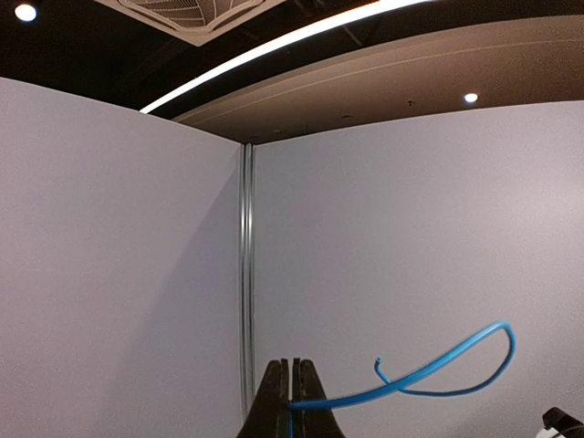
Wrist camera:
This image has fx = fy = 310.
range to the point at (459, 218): 54.9 centimetres
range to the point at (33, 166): 41.2 centimetres
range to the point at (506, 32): 147.8 centimetres
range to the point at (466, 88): 232.5 centimetres
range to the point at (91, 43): 232.7 centimetres
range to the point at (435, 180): 58.1 centimetres
